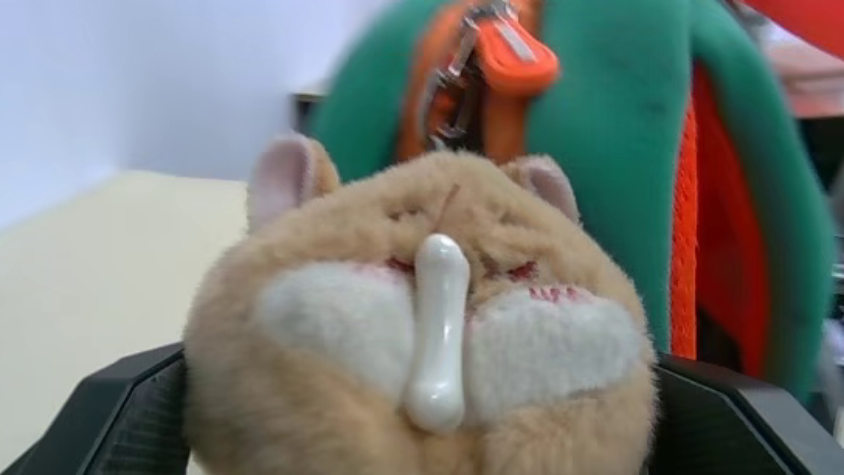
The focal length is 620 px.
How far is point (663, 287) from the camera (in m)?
0.102
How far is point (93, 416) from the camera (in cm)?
7.0
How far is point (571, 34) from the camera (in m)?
0.113
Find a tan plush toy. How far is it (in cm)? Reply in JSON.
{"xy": [328, 458], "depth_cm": 7.5}
